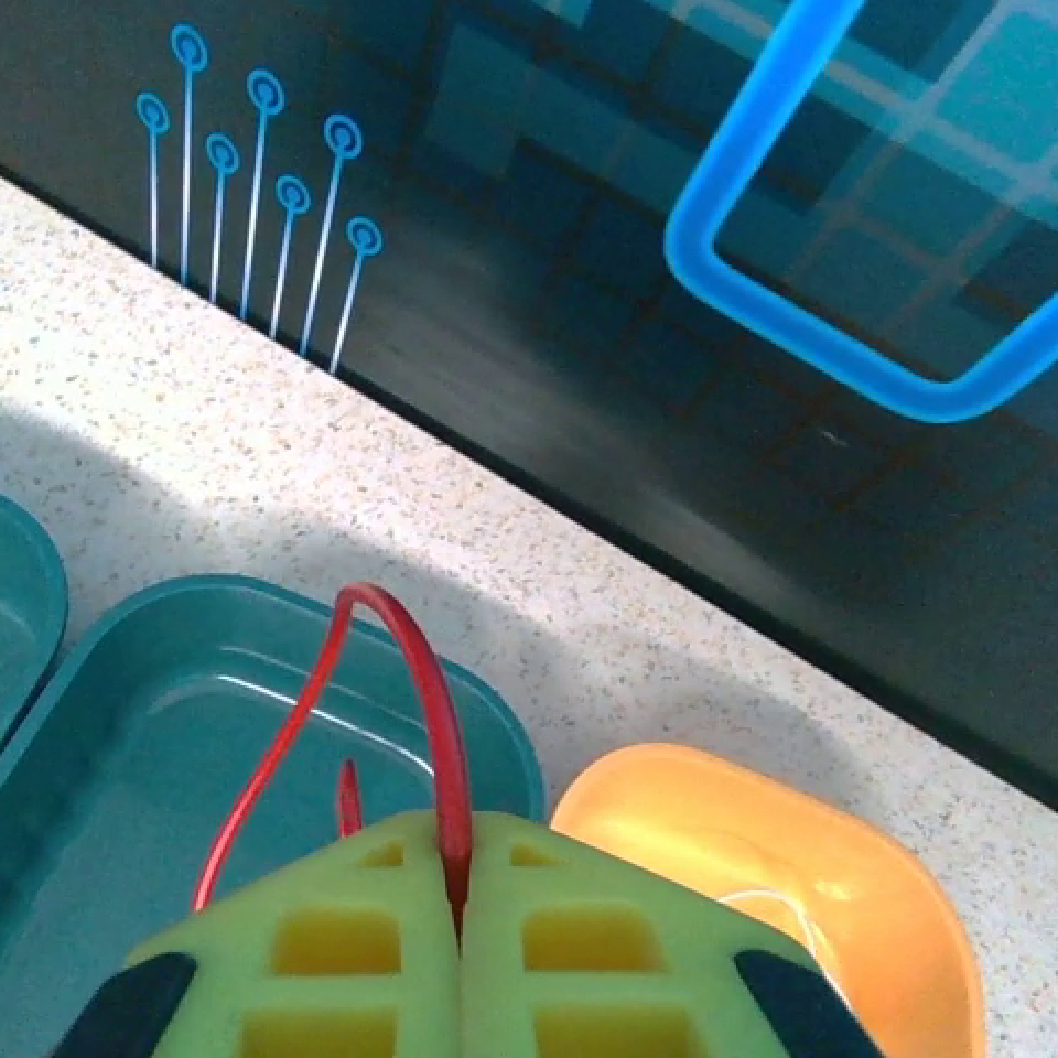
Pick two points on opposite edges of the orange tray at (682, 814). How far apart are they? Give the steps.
Actual size ~ 15.3 cm
Edges: (608, 755), (982, 1012)
Size in pixels = sqrt((982 - 608)**2 + (1012 - 755)**2) = 454 px
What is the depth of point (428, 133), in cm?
32.3
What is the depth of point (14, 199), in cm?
44.3
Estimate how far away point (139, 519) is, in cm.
37.5
